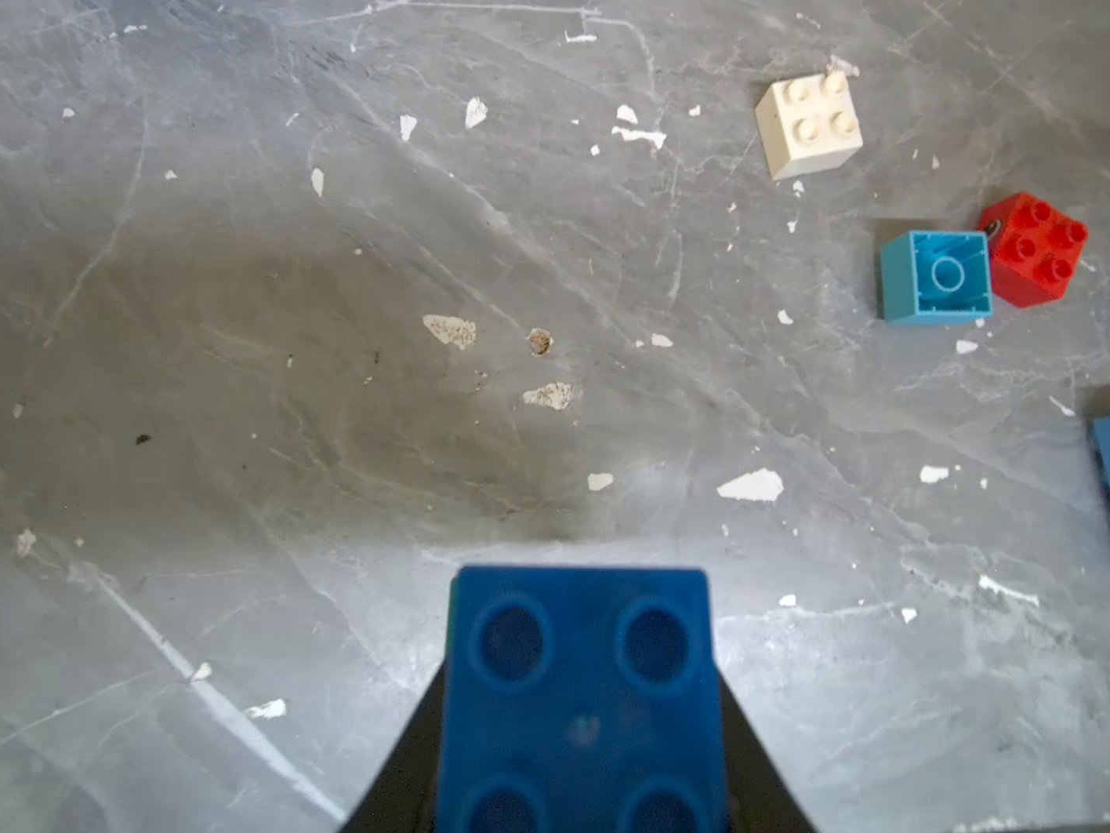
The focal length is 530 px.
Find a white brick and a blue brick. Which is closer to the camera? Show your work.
White brick: at (805, 113), depth ≈ 21.5 cm
Blue brick: at (580, 718), depth ≈ 6.2 cm
Compare the depths: 6.2 < 21.5
Answer: blue brick
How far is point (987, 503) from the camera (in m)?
0.22
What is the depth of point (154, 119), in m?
0.22
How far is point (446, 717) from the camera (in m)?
0.06
